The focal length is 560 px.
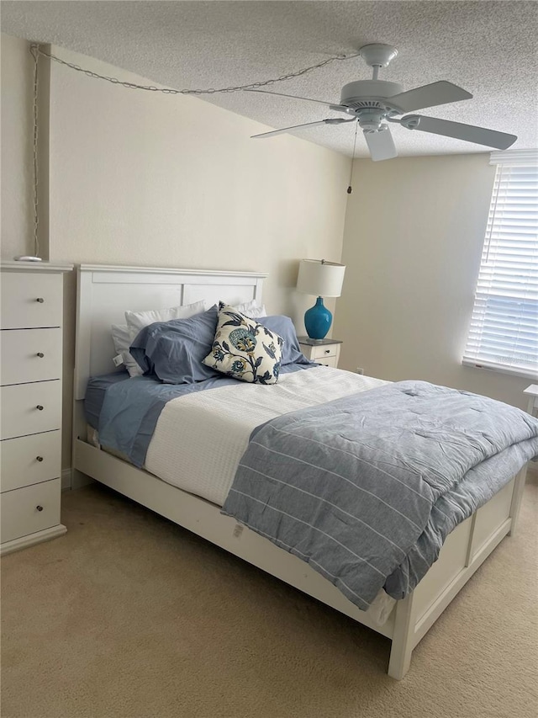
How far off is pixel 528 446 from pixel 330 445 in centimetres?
121

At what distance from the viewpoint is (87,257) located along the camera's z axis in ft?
9.88

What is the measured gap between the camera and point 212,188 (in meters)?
3.65

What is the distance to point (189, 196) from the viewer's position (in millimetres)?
3514

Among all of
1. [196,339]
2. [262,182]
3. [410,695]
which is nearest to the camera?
[410,695]

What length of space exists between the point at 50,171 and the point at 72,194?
0.52 ft

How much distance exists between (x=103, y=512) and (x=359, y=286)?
9.85 ft

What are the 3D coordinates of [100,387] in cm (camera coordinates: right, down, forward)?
(-89, 15, 295)

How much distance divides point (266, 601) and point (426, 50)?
2.33 m

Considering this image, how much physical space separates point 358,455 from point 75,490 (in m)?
1.80

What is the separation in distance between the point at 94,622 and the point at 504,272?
11.7 feet

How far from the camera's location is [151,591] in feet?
7.47

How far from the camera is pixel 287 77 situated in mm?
2752

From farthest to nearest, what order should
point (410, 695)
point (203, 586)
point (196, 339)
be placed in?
point (196, 339), point (203, 586), point (410, 695)

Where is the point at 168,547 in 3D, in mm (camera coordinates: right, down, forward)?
(-466, 874, 2604)

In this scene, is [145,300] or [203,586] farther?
[145,300]

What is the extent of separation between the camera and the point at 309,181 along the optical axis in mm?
4453

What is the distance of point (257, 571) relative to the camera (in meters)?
2.48

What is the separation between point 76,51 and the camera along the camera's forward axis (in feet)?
8.92

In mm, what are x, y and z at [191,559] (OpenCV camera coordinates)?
(-349, 898, 2518)

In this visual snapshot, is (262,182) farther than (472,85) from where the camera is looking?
Yes

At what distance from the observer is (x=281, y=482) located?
2.11m

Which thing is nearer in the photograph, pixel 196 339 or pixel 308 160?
pixel 196 339
